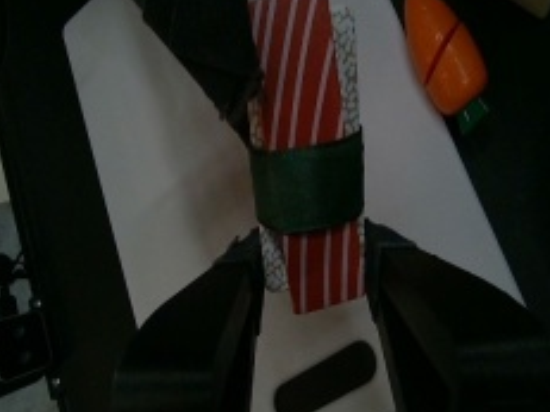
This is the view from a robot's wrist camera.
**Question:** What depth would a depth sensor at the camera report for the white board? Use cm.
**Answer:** 34.4 centimetres

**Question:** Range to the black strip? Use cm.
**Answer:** 28.8 centimetres

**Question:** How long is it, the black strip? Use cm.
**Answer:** 8.7 centimetres

